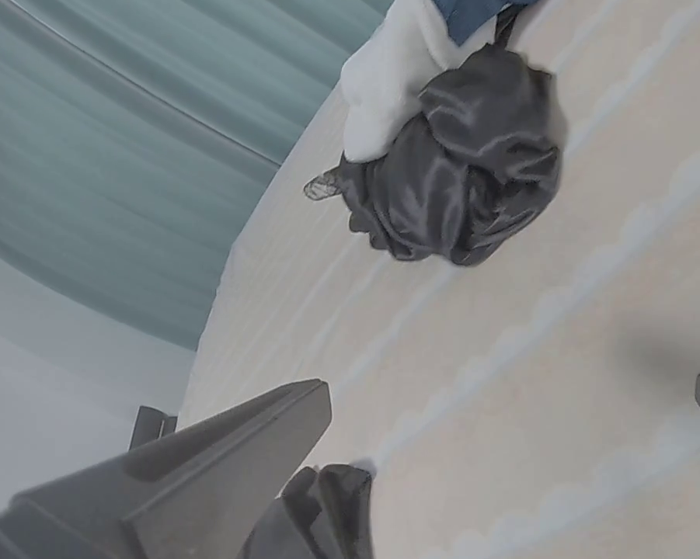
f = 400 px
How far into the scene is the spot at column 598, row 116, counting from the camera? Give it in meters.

It's 0.168 meters away.

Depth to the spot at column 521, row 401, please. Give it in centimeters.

16.7 centimeters or so.

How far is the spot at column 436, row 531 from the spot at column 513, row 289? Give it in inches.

Around 5.1 inches, point to point.

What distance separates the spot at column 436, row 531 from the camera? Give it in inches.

Depth: 7.5 inches.

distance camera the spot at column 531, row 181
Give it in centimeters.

Looks like 18.9 centimeters.

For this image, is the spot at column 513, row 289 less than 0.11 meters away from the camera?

No

